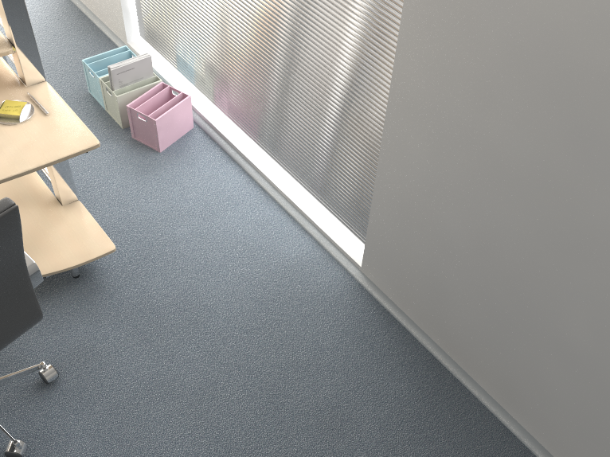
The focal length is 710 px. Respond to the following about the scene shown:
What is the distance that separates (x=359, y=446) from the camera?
243 cm

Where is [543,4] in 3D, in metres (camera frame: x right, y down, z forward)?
(0.57, -0.53, 1.68)

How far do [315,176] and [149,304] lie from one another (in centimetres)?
88

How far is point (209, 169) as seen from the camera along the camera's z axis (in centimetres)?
338

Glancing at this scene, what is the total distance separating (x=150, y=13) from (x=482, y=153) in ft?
7.54

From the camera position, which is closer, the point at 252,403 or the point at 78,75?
the point at 252,403

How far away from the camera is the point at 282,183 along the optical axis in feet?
10.7

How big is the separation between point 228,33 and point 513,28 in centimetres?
164

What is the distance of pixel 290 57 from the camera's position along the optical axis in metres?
2.82

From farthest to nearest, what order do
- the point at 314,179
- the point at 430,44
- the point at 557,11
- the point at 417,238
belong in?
the point at 314,179, the point at 417,238, the point at 430,44, the point at 557,11

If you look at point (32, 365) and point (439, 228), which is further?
point (32, 365)

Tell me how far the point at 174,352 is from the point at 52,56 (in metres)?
2.10

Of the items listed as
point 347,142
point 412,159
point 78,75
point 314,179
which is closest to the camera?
point 412,159

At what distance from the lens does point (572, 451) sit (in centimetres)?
230

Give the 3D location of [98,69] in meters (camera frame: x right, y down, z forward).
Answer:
(-1.04, -0.80, 3.64)

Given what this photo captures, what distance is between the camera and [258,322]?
2.78 m

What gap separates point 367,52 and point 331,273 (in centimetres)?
97

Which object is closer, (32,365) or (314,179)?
(32,365)

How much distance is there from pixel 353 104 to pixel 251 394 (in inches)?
44.2

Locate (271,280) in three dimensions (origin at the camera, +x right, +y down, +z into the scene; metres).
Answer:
(-0.14, 0.22, 2.92)

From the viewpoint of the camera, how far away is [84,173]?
3.32 meters

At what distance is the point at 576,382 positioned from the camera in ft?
7.05

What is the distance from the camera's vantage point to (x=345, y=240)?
303 cm
